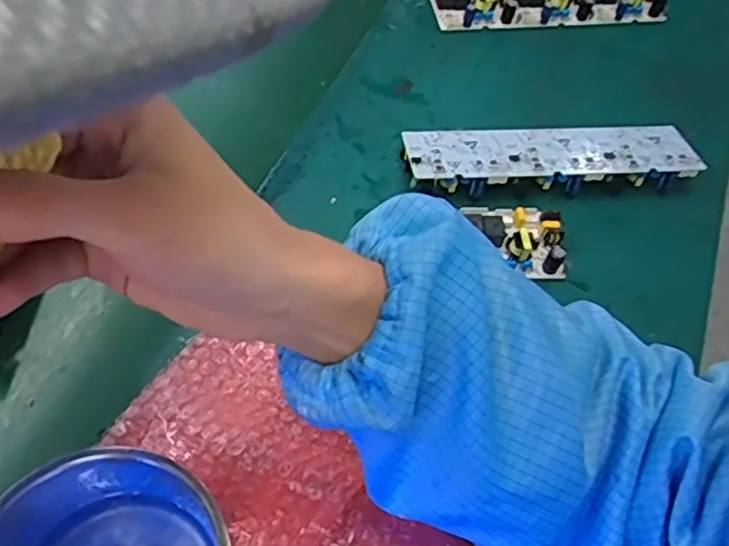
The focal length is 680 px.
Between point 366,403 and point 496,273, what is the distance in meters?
0.090

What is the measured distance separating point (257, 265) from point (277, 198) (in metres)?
0.301

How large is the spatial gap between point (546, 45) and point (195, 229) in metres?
0.619

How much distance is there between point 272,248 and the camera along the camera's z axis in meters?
0.236

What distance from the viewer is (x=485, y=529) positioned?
0.314 m

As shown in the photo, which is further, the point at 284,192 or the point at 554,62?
the point at 554,62

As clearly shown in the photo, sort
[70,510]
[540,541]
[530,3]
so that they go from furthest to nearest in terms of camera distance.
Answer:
[530,3] → [70,510] → [540,541]

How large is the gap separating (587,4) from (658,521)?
550 millimetres

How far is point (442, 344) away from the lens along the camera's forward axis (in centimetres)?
28.7

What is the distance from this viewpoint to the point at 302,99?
2.033 feet

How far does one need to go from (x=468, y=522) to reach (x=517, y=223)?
27.7cm

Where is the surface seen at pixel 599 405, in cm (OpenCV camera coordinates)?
(11.2, 6.3, 32.5)

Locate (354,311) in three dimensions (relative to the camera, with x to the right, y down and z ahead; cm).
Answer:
(-0.4, 1.5, 26.1)

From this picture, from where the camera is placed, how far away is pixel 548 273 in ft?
1.680

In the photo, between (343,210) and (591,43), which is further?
(591,43)

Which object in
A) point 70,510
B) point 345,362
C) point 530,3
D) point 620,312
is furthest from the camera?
point 530,3

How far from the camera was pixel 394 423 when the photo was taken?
10.43 inches

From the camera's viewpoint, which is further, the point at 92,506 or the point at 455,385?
the point at 92,506

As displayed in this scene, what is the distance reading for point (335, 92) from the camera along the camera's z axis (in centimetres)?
59.9

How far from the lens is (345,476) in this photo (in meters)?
0.374

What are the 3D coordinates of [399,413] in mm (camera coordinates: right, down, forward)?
(14, 55, 263)

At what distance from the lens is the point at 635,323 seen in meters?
0.506

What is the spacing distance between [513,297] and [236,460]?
18.3cm
